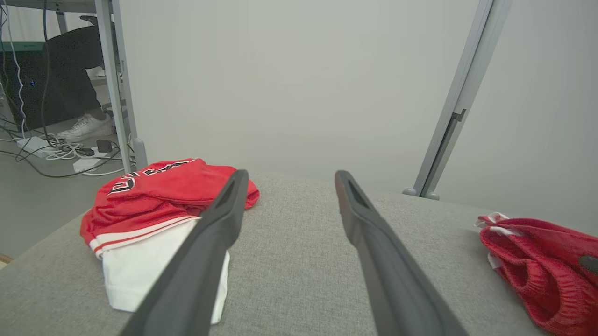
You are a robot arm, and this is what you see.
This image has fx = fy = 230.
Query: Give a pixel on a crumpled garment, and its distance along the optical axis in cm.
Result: <154, 205>, 25 cm
